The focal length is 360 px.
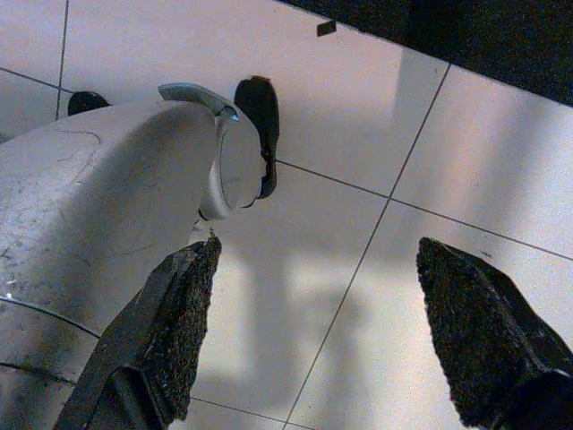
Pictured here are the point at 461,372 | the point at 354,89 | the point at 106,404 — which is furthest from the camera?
the point at 354,89

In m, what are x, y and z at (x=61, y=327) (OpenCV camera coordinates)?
(-0.059, 0.031, 0.094)

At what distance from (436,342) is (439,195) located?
571 millimetres

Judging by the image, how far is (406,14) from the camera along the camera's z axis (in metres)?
0.554

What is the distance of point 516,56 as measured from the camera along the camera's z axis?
55.9 centimetres

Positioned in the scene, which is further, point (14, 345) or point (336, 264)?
point (336, 264)

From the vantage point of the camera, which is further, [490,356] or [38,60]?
[38,60]

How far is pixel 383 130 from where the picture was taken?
0.591 meters

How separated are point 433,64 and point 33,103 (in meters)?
0.653

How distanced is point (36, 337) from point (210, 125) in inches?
6.02

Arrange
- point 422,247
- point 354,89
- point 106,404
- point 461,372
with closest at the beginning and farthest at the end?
point 106,404 < point 461,372 < point 422,247 < point 354,89

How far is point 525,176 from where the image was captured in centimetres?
59.9

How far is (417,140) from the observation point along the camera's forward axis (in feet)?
1.963

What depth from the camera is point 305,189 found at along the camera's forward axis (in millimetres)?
638

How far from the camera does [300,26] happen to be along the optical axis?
55.1cm

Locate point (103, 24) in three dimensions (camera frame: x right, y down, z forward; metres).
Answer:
(-0.283, -0.286, 0.559)

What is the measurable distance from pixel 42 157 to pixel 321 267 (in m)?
0.579

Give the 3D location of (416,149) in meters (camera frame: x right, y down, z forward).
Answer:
(0.217, -0.101, 0.604)

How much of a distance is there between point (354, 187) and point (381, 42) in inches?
9.08

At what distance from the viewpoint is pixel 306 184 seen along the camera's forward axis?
0.635 metres

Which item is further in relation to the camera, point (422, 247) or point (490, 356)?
point (422, 247)

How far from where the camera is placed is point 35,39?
57.6 cm

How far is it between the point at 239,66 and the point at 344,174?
24.2 cm
